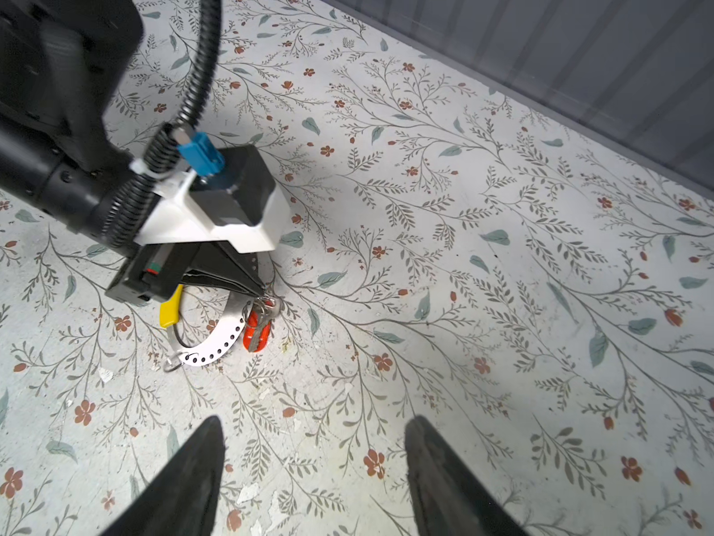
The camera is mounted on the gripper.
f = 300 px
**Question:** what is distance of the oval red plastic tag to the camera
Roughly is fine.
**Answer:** Roughly 28 cm

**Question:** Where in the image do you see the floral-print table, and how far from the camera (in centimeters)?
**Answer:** (483, 287), 33 cm

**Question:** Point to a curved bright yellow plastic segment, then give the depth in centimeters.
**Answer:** (172, 311), 27 cm

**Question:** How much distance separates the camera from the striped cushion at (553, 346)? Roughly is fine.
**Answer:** No striped cushion in view, so I can't say.

